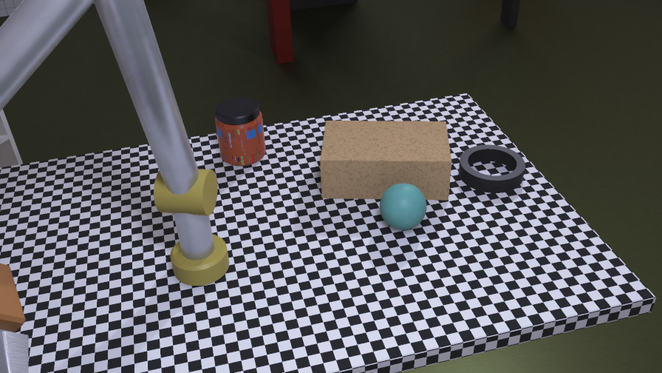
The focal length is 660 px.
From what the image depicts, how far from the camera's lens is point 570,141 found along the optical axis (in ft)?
7.991

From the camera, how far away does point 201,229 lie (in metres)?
0.832

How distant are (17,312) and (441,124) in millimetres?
690

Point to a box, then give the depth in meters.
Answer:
[384, 158], 0.968 meters

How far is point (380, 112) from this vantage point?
48.20 inches

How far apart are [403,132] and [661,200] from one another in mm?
1471

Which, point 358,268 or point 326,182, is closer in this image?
point 358,268

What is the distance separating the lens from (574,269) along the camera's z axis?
2.853 feet

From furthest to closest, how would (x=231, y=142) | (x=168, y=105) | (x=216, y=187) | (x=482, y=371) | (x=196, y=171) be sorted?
(x=482, y=371), (x=231, y=142), (x=216, y=187), (x=196, y=171), (x=168, y=105)

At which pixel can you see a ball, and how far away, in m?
[403,206], 0.903 m

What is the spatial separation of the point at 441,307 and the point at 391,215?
153mm

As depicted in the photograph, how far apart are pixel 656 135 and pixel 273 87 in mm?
1547

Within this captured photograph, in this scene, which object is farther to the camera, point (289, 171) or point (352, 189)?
point (289, 171)

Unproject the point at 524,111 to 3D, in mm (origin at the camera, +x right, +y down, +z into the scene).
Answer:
(777, -301, 2627)

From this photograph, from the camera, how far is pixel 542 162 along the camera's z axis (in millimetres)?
2332

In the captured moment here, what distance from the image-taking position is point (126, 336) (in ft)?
2.626

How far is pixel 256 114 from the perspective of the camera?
1054mm

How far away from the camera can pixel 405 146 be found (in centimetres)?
99.4

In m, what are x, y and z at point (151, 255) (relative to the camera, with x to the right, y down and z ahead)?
(-0.252, 0.097, 0.919)

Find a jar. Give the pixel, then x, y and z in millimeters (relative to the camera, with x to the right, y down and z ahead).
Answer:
(240, 131), at (-145, -88, 1047)
